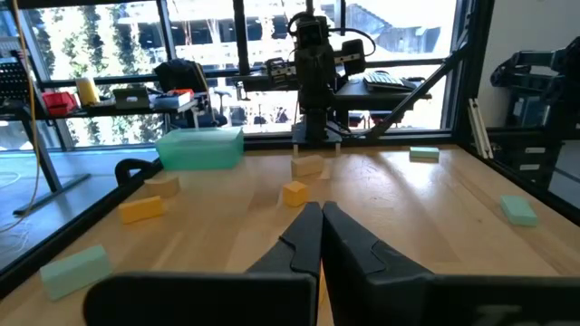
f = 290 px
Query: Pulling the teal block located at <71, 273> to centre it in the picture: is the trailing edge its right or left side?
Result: left
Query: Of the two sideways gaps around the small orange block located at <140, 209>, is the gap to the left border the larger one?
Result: no
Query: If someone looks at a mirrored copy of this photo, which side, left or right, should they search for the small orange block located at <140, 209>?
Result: right
